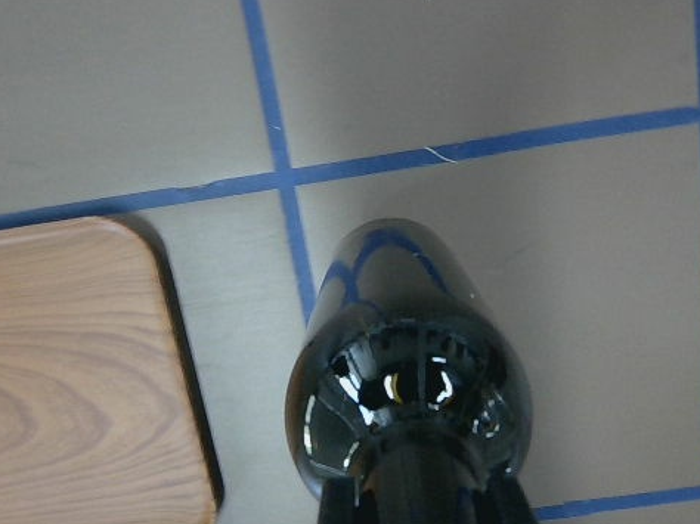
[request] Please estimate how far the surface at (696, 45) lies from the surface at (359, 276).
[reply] 0.248 meters
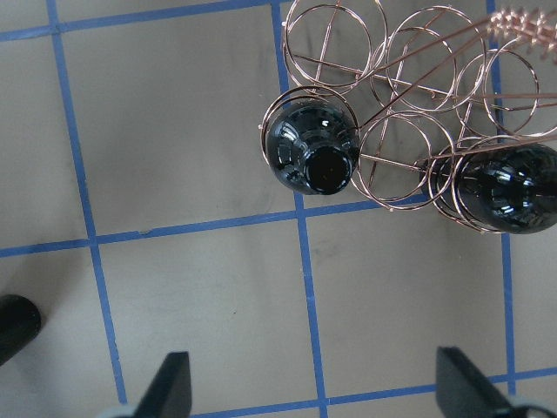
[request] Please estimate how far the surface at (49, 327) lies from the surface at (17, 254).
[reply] 0.095 meters
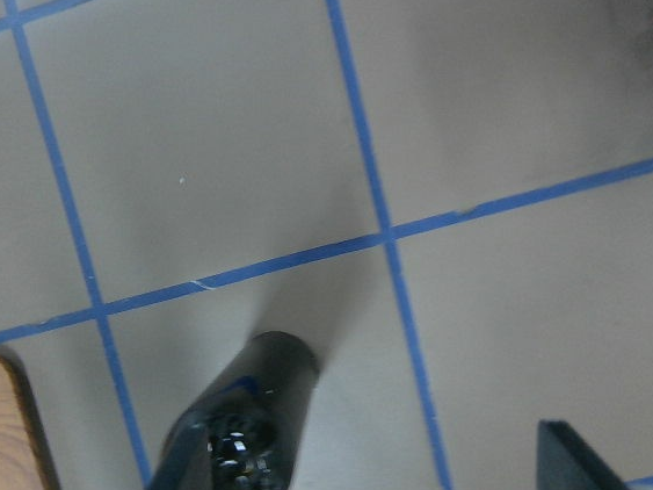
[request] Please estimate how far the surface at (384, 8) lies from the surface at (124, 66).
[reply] 0.204 meters
